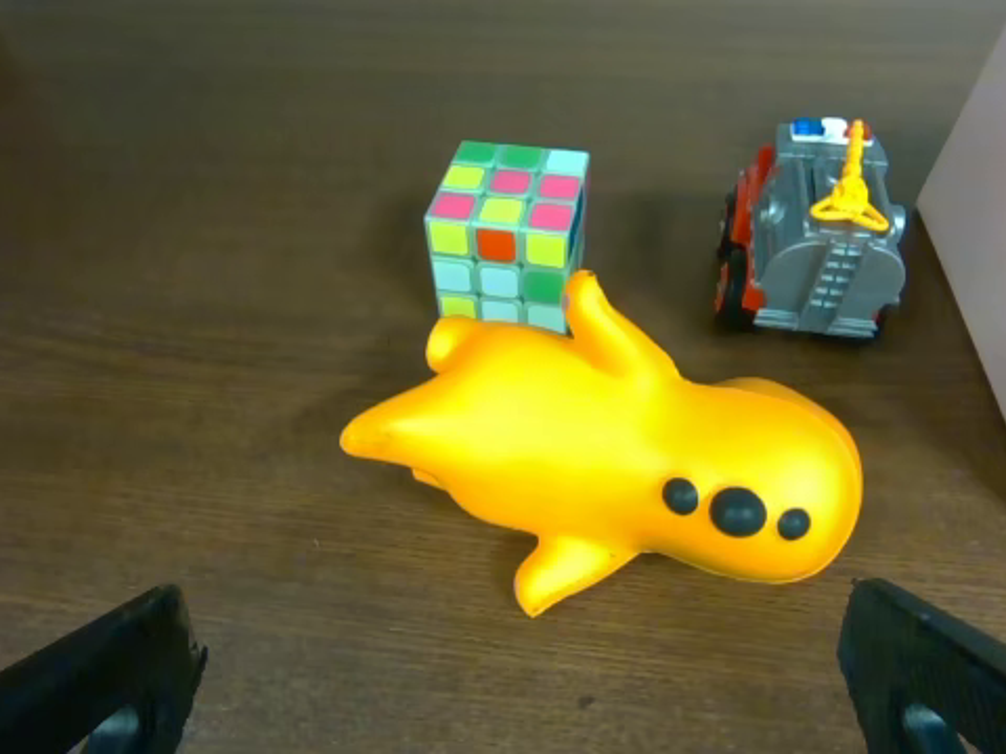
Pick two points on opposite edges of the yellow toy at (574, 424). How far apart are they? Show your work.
Physical size ≈ 12.2 cm
Opposite edges: (451, 317), (753, 578)
Apparent size = sqrt((753 - 451)^2 + (578 - 317)^2) = 399 px
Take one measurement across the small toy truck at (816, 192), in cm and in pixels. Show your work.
Physical size ≈ 8.4 cm
Opposite edges: (805, 329), (823, 118)
Apparent size = sqrt((823 - 805)^2 + (329 - 118)^2) = 212 px
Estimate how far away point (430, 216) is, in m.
0.256
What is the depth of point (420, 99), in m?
0.423
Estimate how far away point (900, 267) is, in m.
0.228
